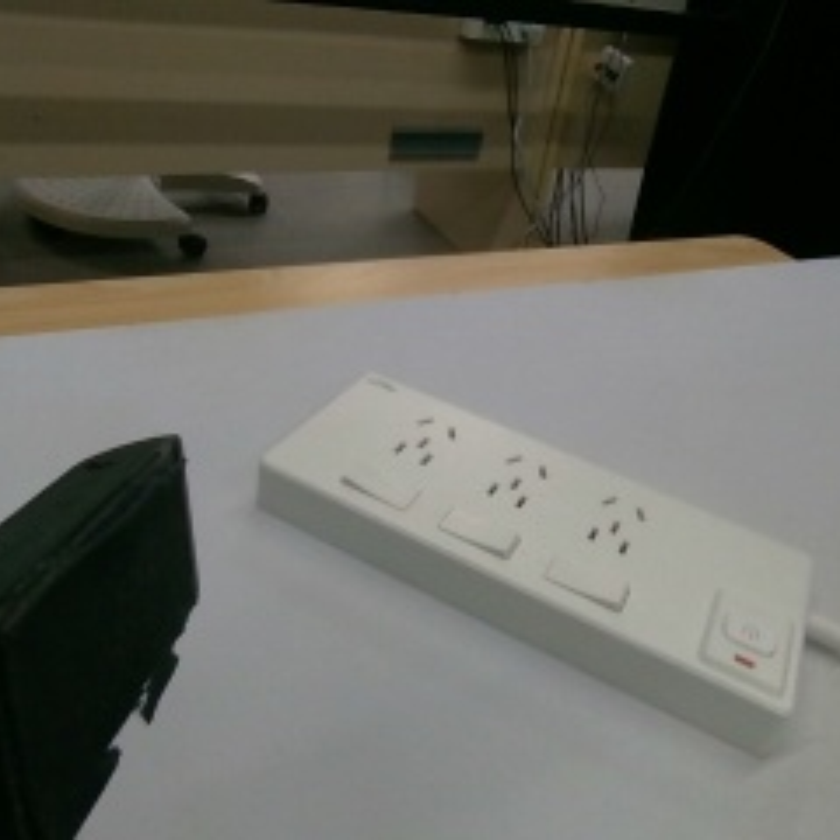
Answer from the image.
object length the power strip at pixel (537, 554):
212 millimetres.
